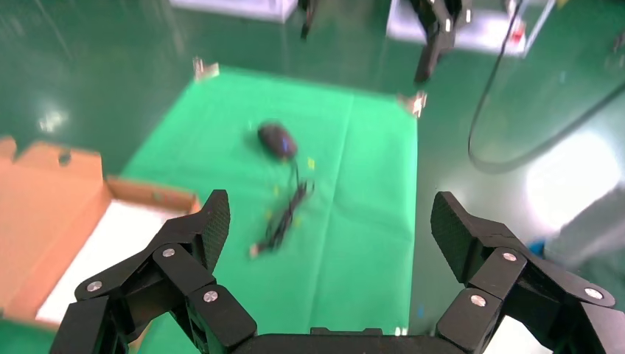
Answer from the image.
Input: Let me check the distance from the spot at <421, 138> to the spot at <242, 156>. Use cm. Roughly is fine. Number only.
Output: 39
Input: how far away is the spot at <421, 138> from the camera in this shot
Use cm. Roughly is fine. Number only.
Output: 72
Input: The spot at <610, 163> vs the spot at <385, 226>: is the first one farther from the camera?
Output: yes
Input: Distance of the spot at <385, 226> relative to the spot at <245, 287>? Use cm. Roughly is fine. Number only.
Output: 26
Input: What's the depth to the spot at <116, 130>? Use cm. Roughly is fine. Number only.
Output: 70
